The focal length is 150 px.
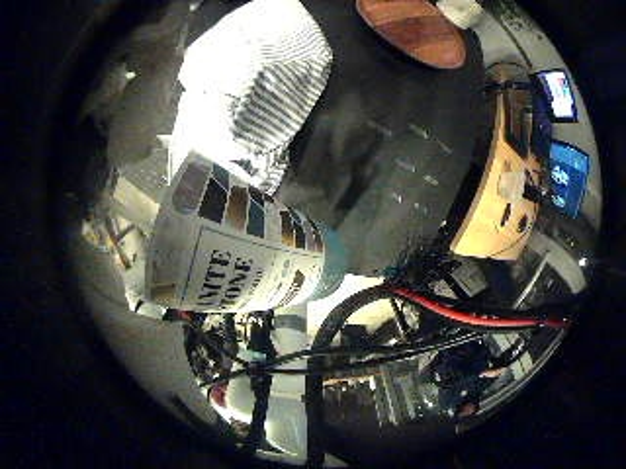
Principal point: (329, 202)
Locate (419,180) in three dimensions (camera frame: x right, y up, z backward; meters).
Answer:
(0.175, 0.033, -0.271)

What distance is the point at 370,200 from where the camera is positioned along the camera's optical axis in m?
0.28

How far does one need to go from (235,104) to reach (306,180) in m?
0.16

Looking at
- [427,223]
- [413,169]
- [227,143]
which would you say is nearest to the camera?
[227,143]

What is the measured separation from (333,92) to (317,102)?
3.2cm

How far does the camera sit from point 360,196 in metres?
0.27

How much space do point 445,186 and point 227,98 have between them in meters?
0.45

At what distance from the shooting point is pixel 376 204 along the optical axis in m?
0.28

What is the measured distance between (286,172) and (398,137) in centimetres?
21.0

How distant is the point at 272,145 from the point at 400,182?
0.23m

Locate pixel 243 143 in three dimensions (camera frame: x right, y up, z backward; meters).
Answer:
(-0.118, 0.070, -0.168)

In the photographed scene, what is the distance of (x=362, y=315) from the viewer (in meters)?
1.47

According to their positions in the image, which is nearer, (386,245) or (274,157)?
(274,157)

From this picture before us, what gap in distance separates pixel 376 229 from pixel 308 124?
24.1 cm

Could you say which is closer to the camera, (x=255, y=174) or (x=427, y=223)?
(x=255, y=174)

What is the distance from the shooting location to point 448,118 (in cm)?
23.7

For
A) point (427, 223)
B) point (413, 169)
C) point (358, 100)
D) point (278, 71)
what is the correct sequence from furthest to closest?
point (427, 223), point (413, 169), point (358, 100), point (278, 71)

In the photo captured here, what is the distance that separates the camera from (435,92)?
220 millimetres

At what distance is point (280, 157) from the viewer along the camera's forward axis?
0.678 ft

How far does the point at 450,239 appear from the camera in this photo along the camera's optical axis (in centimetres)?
64.8

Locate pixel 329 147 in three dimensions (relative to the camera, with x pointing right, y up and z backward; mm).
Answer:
(-6, 84, -242)

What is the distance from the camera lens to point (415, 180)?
270 millimetres
